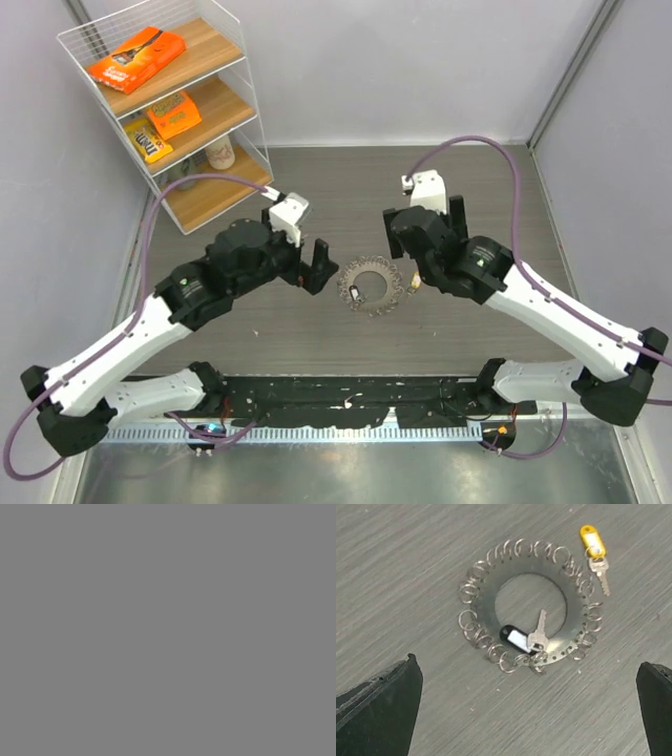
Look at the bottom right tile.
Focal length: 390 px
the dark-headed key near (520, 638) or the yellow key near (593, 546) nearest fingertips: the dark-headed key
